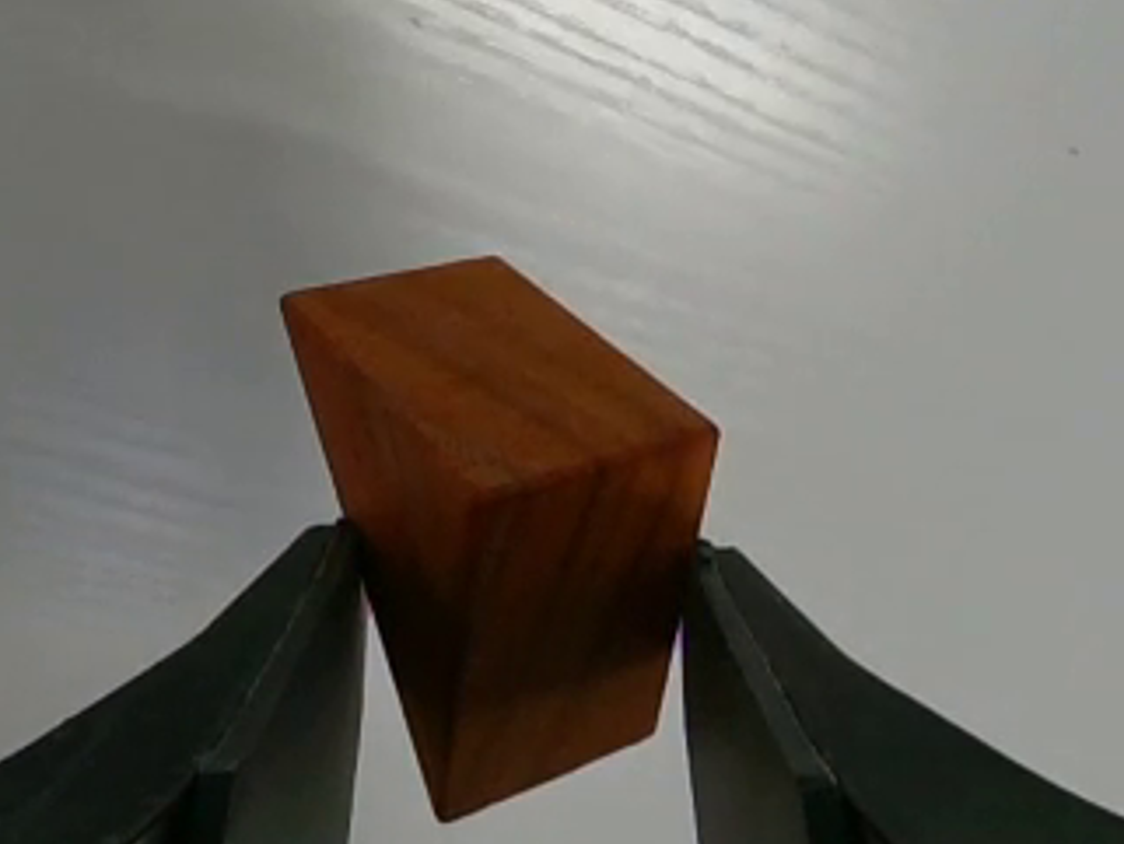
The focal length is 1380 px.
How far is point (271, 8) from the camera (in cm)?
20.9
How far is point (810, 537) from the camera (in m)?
0.260
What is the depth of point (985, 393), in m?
0.258
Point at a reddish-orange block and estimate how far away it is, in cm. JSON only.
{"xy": [519, 474], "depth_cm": 12.5}
